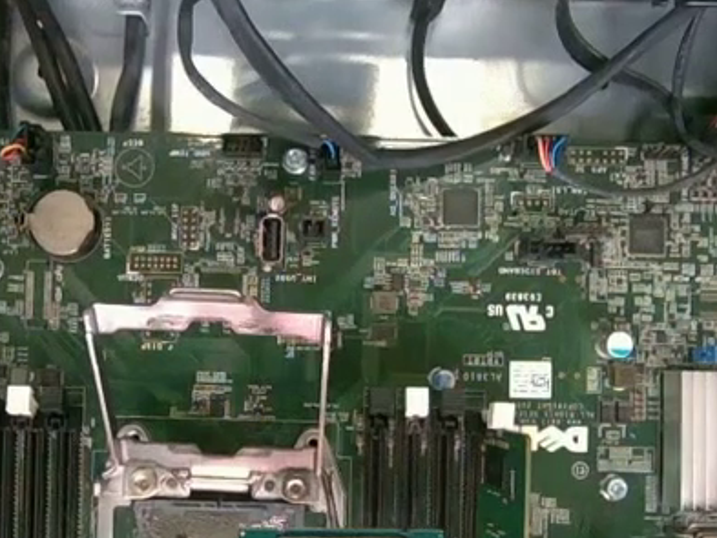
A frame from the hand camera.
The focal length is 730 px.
From what you can see, is the coin battery narrow enough to fit between fingers opened to 2 inches? Return a boolean.

True

how far and which way, in camera directions (left/right, up/down, forward/back), is the coin battery near (59,221) from the cpu cover near (205,310)? No need to be exact.

Left 2 inches, up 1 inch and back 0 inches.

